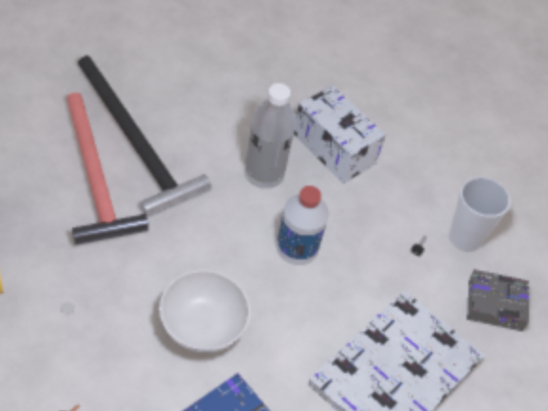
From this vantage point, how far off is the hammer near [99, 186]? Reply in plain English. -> Looks like 1.52 meters.
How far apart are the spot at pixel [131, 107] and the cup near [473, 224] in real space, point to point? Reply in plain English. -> ~0.56 meters
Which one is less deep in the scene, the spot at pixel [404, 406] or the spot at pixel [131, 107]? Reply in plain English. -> Should be the spot at pixel [404, 406].
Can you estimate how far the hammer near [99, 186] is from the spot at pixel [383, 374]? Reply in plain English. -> Looks like 0.49 meters.
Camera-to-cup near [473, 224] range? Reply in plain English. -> About 1.50 meters.
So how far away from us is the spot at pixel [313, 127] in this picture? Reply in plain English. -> Estimated at 1.60 meters.
